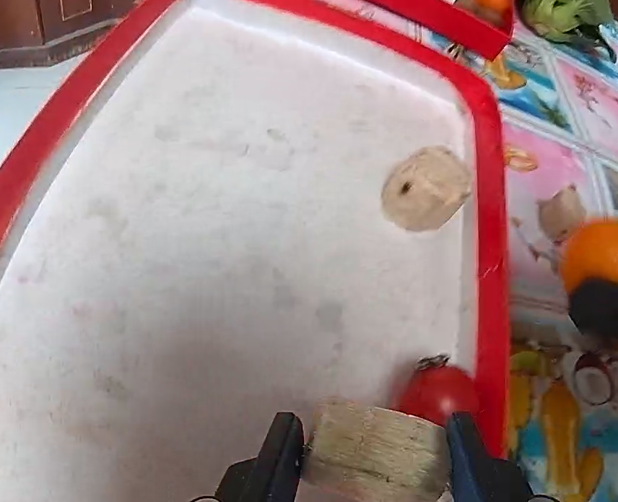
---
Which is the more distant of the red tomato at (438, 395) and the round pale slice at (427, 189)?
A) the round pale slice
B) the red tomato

A

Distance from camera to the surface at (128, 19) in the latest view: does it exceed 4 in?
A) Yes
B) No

A

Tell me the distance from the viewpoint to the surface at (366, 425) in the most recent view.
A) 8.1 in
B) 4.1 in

B

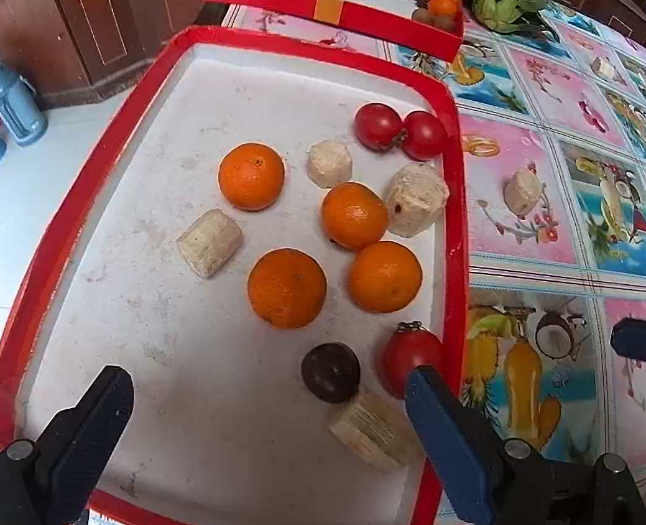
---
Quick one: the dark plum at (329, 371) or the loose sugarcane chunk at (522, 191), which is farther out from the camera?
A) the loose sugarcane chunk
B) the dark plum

A

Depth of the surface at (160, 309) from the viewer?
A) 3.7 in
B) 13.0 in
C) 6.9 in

C

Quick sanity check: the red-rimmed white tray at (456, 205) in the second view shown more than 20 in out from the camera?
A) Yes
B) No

B

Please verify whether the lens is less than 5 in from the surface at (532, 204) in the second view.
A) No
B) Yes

A

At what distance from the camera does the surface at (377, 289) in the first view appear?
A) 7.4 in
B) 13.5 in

A

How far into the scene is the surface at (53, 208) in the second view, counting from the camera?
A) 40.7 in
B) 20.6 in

A

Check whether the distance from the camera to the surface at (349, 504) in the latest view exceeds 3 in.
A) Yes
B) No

A

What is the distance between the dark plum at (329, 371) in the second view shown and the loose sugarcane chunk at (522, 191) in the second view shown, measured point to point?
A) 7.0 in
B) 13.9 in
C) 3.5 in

A

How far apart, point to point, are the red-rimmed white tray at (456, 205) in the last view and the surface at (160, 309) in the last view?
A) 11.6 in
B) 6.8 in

B

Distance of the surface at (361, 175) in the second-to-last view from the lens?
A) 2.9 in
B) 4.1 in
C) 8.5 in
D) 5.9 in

C

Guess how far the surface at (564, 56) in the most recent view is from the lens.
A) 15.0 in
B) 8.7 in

A

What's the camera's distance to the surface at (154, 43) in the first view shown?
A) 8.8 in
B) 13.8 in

A

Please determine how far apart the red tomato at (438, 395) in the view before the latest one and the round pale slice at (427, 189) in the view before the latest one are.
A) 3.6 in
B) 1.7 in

A

